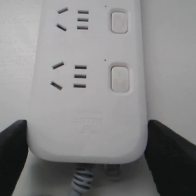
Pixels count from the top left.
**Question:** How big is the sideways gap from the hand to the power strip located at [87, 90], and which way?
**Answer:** left: 1 millimeter

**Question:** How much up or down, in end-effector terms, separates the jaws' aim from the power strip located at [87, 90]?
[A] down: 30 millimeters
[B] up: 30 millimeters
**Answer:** [B] up: 30 millimeters

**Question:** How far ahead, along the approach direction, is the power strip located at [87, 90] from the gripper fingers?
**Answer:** 9 millimeters

